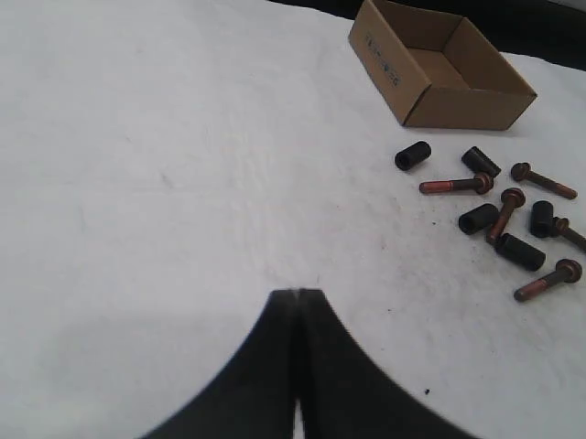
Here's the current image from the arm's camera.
pixel (285,79) camera distance = 43 cm
real distance pixel (377,324) to pixel (136,205) = 17 cm
more distant of pixel (377,324) / pixel (198,404) = pixel (377,324)
